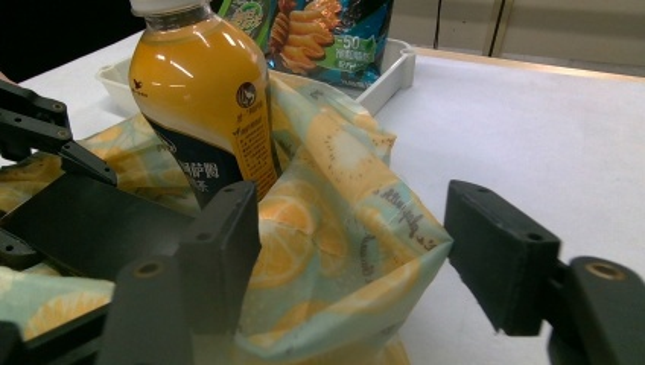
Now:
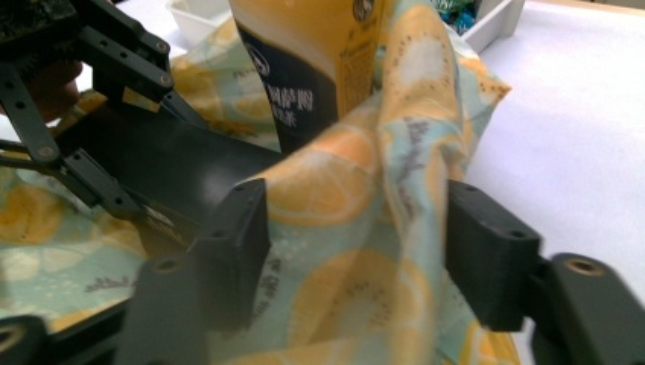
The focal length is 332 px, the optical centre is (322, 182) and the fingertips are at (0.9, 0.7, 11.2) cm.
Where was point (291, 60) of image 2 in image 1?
[192, 141]
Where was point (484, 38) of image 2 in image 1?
[386, 92]
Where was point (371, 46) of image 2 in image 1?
[263, 122]
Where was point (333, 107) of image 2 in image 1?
[237, 173]
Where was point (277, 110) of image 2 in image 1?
[191, 179]
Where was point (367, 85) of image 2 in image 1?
[267, 152]
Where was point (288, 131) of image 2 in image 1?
[202, 195]
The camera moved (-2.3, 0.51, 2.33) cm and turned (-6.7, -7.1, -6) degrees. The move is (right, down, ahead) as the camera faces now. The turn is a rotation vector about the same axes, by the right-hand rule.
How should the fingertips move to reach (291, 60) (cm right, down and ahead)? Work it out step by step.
In image 1: (192, 141)
Lens distortion: small
Without the rotation = (192, 141) rotated by (6.7, 7.1, 6) degrees = (242, 92)
Shift in x = 242 − 291 = -49 px
Pixels from centre = 242 − 322 = -80 px
Depth = (focal length × move right − pixels from centre × move ahead) ÷ shift = (332 × (-2.3) − (-80) × 2.33) ÷ (-49) = (-763.6 − (-186.4)) ÷ (-49) = -577.2 ÷ (-49) = 11.8 cm
Right of the camera = (x − centre x) × depth ÷ focal length = (291 − 322) × 11.8 ÷ 332 = -1.1 cm
Down from the camera = (y − centre y) × depth ÷ focal length = (60 − 182) × 11.8 ÷ 332 = -4.3 cm
From the fingertips = (right, down, depth) − fingertips = (-1.1, -4.3, 11.8) − (0.9, 0.7, 11.2) = (-2.0, -5.0, 0.6) cm
Between the fingers? no
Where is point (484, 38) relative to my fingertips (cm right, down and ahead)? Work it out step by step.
In image 1: (386, 92)
Lens distortion: small
Without the rotation = (386, 92) rotated by (6.7, 7.1, 6) degrees = (445, 55)
Shift in x = 445 − 484 = -39 px
Pixels from centre = 445 − 322 = 123 px
Depth = (focal length × move right − pixels from centre × move ahead) ÷ shift = (332 × (-2.3) − 123 × 2.33) ÷ (-39) = (-763.6 − 286.59) ÷ (-39) = -1050.19 ÷ (-39) = 26.9 cm
Right of the camera ≈ 13.3 cm
Down from the camera ≈ -11.7 cm
From the fingertips = (right, down, depth) − fingertips = (13.3, -11.7, 26.9) − (0.9, 0.7, 11.2) = (12.4, -12.4, 15.7) cm
Between the fingers? no
